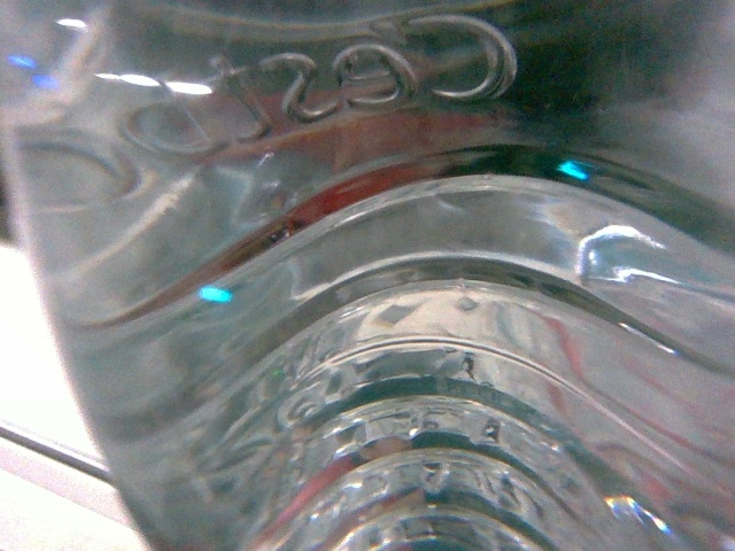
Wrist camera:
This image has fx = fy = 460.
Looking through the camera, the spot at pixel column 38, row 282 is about 225 mm away.
